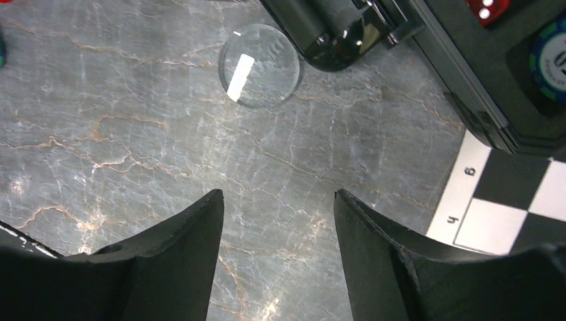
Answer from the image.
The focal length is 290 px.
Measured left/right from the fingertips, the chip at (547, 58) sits 5.2 in to the right.
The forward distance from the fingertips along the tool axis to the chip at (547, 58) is 1.8 in.
